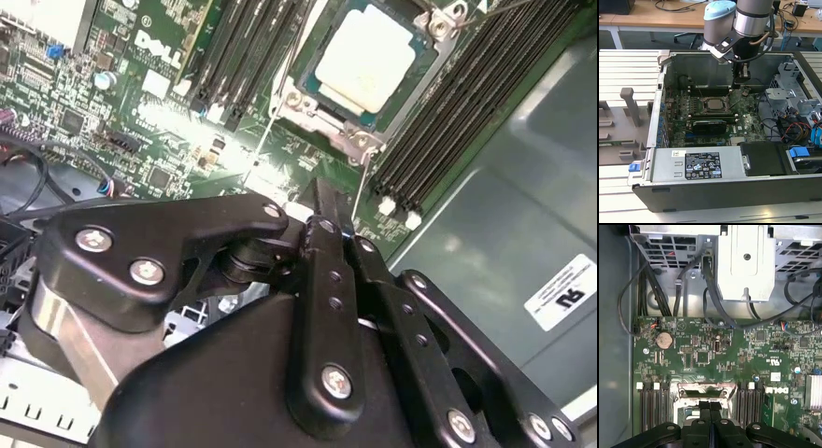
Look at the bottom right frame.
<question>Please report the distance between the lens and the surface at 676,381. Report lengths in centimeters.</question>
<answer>Somewhere near 23.6 cm.</answer>
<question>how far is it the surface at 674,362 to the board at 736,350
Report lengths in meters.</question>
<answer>Around 0.083 m.</answer>
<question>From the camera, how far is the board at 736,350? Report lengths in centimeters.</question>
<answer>It's roughly 24.2 cm from the lens.</answer>
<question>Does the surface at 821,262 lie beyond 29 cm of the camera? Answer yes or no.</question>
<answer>no</answer>
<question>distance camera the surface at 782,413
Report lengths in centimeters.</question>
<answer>It's 25.1 cm away.</answer>
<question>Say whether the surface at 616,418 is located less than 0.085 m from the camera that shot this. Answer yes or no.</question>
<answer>no</answer>
